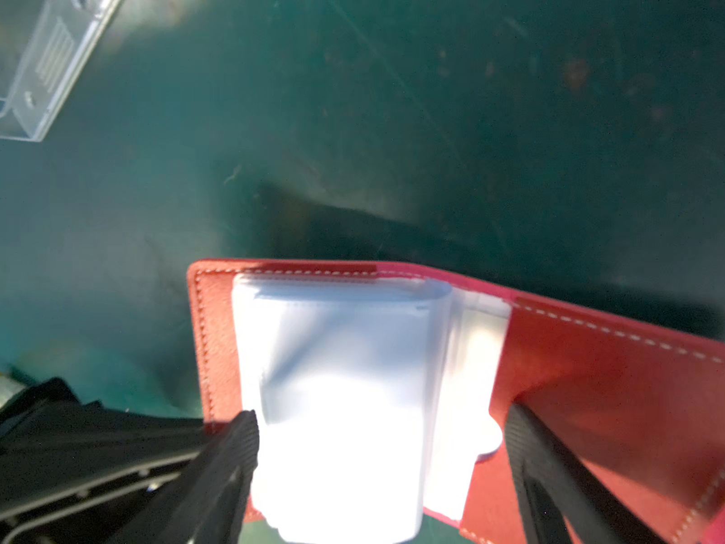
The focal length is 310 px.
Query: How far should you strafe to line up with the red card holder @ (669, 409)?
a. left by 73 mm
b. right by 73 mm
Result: b
